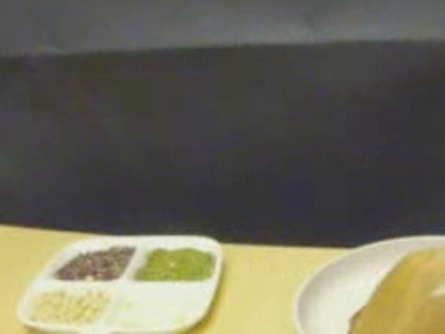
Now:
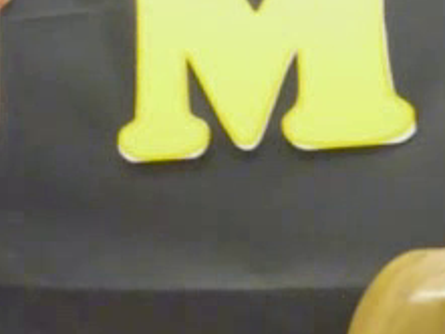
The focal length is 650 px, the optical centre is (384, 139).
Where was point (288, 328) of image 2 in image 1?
[336, 92]
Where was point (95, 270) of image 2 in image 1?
[113, 36]
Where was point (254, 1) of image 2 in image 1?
out of view
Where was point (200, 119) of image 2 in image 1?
out of view
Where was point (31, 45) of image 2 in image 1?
out of view
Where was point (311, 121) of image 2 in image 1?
out of view
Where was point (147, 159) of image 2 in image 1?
out of view
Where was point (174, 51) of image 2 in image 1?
out of view
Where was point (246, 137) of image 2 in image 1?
out of view
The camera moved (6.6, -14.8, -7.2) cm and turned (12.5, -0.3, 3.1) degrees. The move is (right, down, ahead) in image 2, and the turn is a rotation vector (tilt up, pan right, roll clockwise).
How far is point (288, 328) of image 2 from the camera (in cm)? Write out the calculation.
Same point in image 1: (336, 92)
Lens distortion: too large to triangulate
Depth by eye ≈ 72.0 cm
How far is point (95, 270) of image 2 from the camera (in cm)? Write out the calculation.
Same point in image 1: (113, 36)
Lens distortion: too large to triangulate
Depth by eye ≈ 72.0 cm
